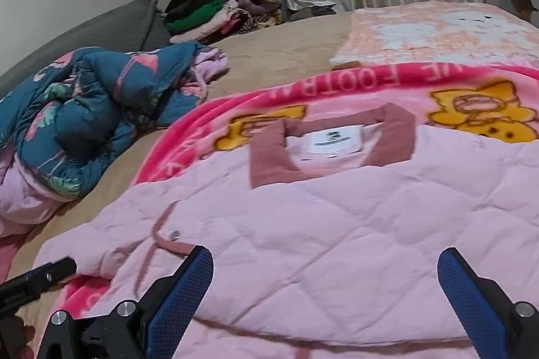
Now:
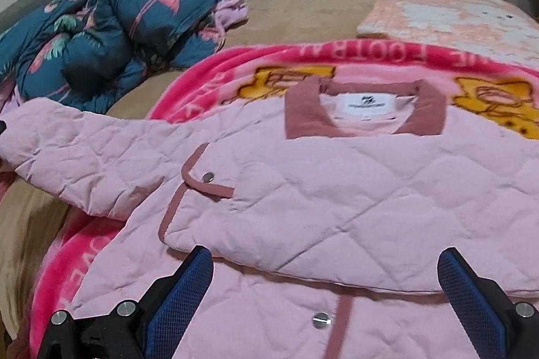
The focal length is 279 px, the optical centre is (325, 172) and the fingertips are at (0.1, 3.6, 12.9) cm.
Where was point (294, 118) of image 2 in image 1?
[256, 167]
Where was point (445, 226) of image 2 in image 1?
[405, 266]
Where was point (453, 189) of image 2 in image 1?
[416, 221]
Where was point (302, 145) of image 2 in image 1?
[260, 194]
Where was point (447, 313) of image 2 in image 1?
out of view
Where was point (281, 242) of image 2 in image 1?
[233, 297]
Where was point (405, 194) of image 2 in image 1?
[360, 235]
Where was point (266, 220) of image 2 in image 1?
[221, 275]
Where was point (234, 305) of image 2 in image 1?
[199, 357]
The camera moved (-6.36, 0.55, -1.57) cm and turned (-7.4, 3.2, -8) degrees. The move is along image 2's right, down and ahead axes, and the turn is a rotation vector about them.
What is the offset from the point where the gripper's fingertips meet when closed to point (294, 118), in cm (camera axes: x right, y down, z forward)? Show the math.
Same point in image 1: (256, 167)
Lens distortion: small
Without the rotation = (256, 167) rotated by (7.4, -3.2, 8) degrees = (242, 119)
Parallax in x = 242 − 294 = -52 px
Pixels from centre = 242 − 325 = -83 px
Depth = (focal length × move right − pixels from centre × move ahead) / parallax = (279 × (-6.36) − (-83) × (-1.57)) / (-52) = (-1774.44 − 130.31) / (-52) = -1904.75 / (-52) = 36.6 cm
Right of the camera = (x − centre x) × depth / focal length = (294 − 325) × 36.6 / 279 = -4.1 cm
Down from the camera = (y − centre y) × depth / focal length = (118 − 172) × 36.6 / 279 = -7.1 cm
Offset = (right, down, depth) − fingertips = (-4.1, -7.1, 36.6) − (0.1, 3.6, 12.9) = (-4.2, -10.7, 23.7) cm
Is that point where the fingertips would close? no
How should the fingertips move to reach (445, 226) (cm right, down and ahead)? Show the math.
Same point in image 1: (405, 266)
Lens distortion: too large to triangulate
Estimated depth ≈ 22.5 cm
Right of the camera ≈ 10.5 cm
Down from the camera ≈ 4.7 cm
Offset = (right, down, depth) − fingertips = (10.5, 4.7, 22.5) − (0.1, 3.6, 12.9) = (10.4, 1.1, 9.6) cm
Is that point where the fingertips would close? no
